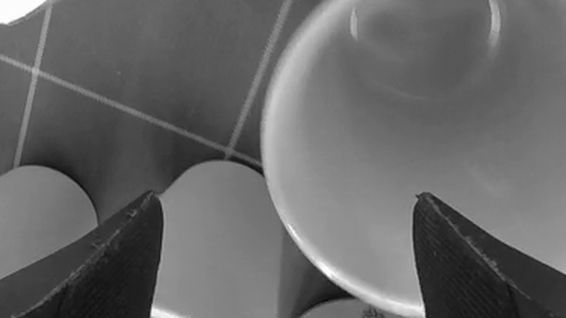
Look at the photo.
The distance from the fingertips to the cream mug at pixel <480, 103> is 0.120 m.
